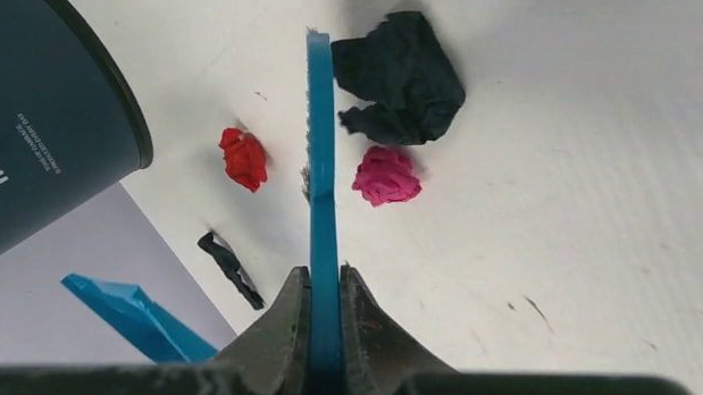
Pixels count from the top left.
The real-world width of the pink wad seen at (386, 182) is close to 33 millimeters.
